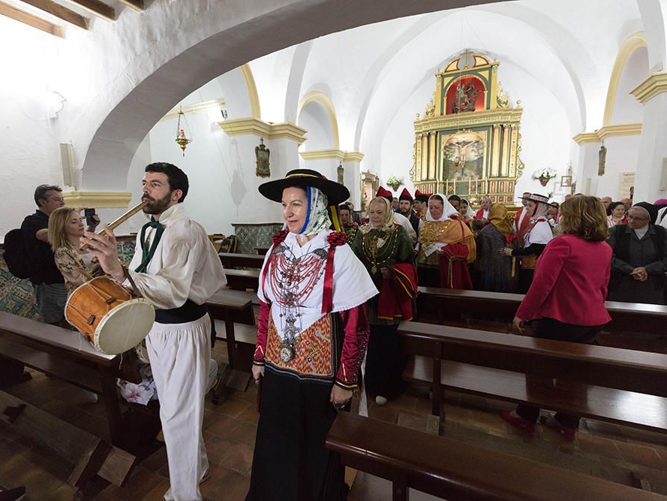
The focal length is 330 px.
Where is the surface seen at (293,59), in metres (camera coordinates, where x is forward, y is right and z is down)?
(7.01, -0.87, -4.11)

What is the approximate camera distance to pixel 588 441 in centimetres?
256

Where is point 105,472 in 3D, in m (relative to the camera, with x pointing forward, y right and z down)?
(2.10, -1.52, 1.47)

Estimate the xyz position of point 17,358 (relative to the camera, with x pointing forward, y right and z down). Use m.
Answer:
(2.65, -2.68, 0.92)

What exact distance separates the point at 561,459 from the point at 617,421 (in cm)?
55

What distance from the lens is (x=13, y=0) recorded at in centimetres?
361

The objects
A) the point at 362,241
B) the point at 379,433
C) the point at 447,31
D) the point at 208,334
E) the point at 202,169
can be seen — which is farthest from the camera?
the point at 447,31

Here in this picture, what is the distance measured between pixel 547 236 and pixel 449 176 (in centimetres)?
1321

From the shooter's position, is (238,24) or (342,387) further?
(238,24)

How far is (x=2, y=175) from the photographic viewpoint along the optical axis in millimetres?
3985

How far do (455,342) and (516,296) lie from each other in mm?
1387

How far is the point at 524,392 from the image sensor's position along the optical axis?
2.35 metres

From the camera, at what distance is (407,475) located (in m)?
1.30

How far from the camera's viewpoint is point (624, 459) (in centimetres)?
237

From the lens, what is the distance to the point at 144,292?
1.55 m

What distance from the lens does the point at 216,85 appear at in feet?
26.6

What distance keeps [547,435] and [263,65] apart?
755 cm

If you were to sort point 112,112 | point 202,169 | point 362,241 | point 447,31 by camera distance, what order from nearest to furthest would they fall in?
1. point 362,241
2. point 112,112
3. point 202,169
4. point 447,31

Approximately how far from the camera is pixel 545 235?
452 centimetres

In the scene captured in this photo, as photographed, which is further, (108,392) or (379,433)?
(108,392)

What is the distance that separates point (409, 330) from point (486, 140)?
16457mm

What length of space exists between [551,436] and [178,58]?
16.5ft

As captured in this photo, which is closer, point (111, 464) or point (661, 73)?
point (111, 464)
